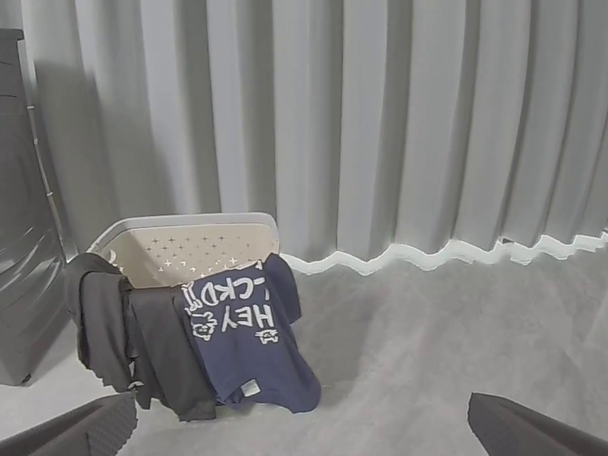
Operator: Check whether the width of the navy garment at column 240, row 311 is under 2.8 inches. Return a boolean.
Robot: false
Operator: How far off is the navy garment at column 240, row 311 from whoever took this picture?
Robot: about 22.7 inches
